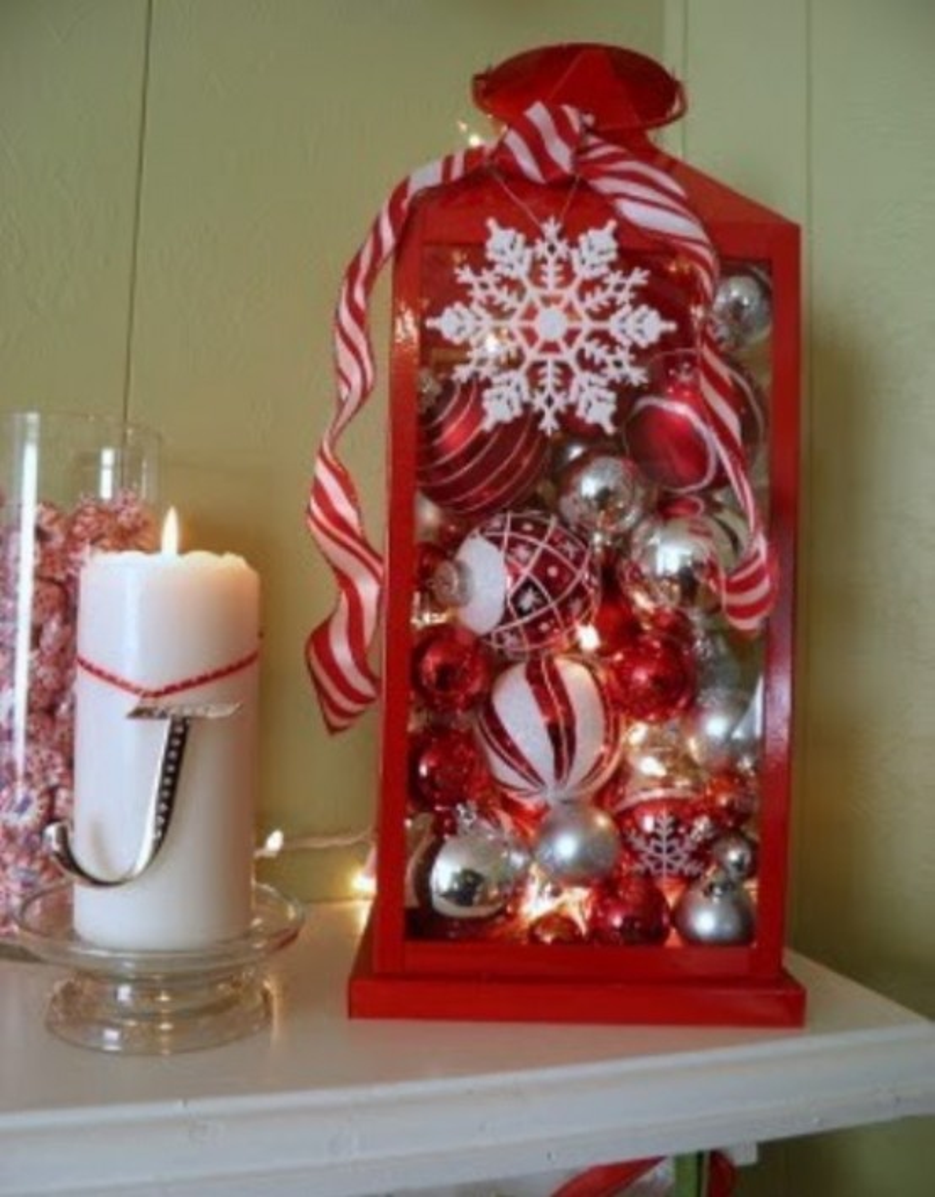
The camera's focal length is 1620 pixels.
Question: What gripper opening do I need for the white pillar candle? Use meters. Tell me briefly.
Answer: 0.069 m or so.

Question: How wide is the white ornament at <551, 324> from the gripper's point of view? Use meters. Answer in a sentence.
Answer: That'd be about 0.100 m.

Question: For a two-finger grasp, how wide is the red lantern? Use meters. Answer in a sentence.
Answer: It's about 0.195 m across.

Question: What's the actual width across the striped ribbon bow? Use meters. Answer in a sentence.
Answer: That'd be about 0.208 m.

